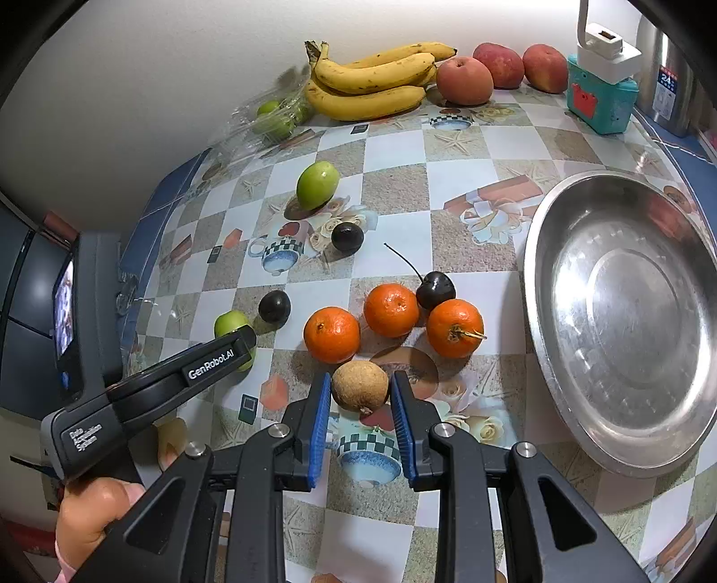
<question>What's the range from the camera to pixel (583,380)? Use a full sentence.</question>
<answer>Pixel (583,380) sits 0.135 metres from the camera.</answer>
<question>Please tell me the depth of the table at pixel (453,189) as seen from the camera. Use a full sentence.</question>
<answer>The camera sees the table at pixel (453,189) at a depth of 0.221 metres.</answer>
<question>How much is the distance from pixel (583,380) to pixel (522,337)? Use a full sentence.</question>
<answer>The distance separating pixel (583,380) and pixel (522,337) is roughly 0.058 metres.</answer>
<question>Let me know the depth of pixel (200,253). Use a full sentence.</question>
<answer>Relative to the camera, pixel (200,253) sits at a depth of 0.331 metres.</answer>
<question>What's the z-distance of the glossy dark cherry at pixel (436,289) from the camera? Use a full sentence.</question>
<answer>The camera depth at the glossy dark cherry at pixel (436,289) is 0.179 metres.</answer>
<question>distance from the glossy dark cherry at pixel (436,289) to the small round brown fruit at pixel (360,386)? Use a full sentence.</question>
<answer>The distance of the glossy dark cherry at pixel (436,289) from the small round brown fruit at pixel (360,386) is about 0.094 metres.</answer>
<question>How far back from the lens is the small round brown fruit at pixel (360,386)? Use a full sentence.</question>
<answer>The small round brown fruit at pixel (360,386) appears at a camera distance of 0.116 metres.</answer>
<question>Tell me how far into the scene pixel (522,337) sits, measured from the camera. Use a full sentence.</question>
<answer>The picture puts pixel (522,337) at a depth of 0.164 metres.</answer>
